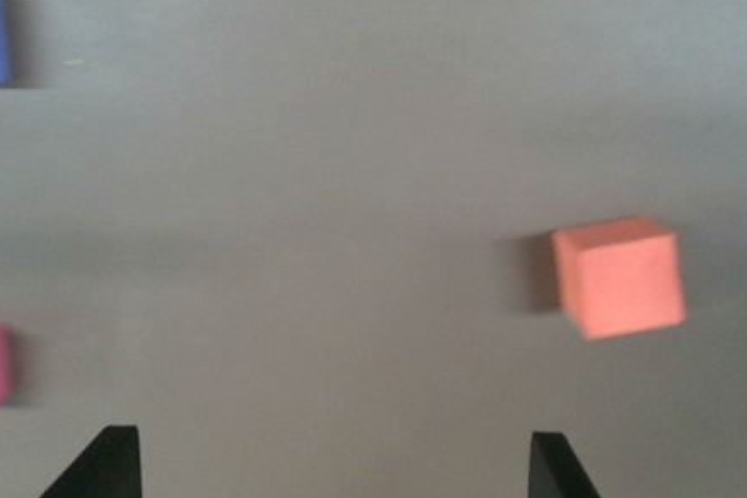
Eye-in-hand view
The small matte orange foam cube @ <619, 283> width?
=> roughly 7.8 centimeters
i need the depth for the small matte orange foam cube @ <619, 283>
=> Looks like 41.7 centimeters.
